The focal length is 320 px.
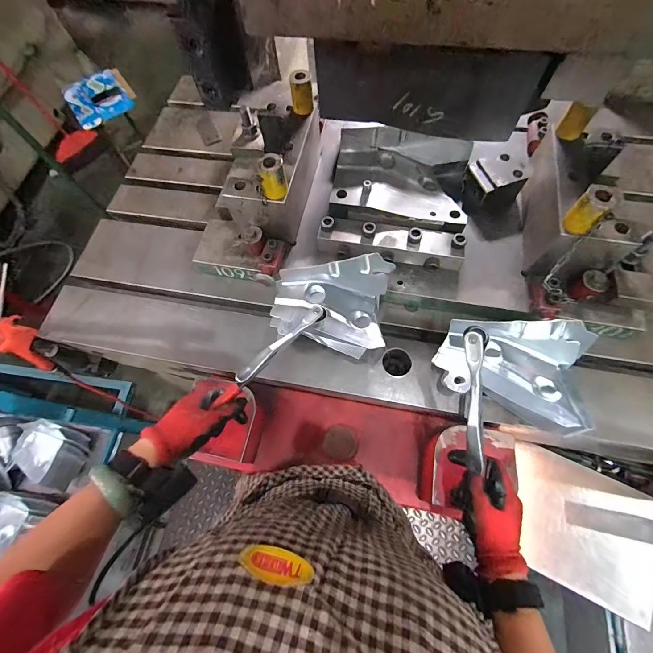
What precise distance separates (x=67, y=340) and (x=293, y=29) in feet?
2.09

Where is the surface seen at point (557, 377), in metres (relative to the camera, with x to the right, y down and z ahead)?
(0.351, 0.078, 0.484)

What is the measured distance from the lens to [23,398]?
62.3cm

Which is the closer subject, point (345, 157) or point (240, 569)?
point (240, 569)

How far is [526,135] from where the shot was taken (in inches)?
26.01

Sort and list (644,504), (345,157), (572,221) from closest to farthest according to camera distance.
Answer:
(572,221) → (345,157) → (644,504)

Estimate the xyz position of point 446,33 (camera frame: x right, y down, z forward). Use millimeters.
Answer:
(101, -247, 269)

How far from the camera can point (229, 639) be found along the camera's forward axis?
6.50 inches

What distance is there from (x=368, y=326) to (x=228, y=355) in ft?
0.94

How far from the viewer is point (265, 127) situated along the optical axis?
62.5 cm

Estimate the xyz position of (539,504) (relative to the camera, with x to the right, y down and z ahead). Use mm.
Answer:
(466, 389, 695)

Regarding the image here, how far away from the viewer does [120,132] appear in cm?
185.8

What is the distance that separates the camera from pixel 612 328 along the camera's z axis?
537 millimetres

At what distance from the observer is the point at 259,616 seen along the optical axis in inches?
6.91

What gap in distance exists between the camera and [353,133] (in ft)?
1.86

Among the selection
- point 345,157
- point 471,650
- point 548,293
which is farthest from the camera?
point 345,157

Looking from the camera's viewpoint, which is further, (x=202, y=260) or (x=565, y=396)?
(x=202, y=260)

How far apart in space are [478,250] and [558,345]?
20.6cm

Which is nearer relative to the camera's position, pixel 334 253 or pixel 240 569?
pixel 240 569

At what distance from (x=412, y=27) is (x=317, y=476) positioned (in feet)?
1.63

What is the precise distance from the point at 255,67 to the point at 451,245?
0.40 m

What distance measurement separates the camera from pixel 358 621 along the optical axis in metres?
0.19

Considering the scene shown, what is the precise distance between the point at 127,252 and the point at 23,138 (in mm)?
1485
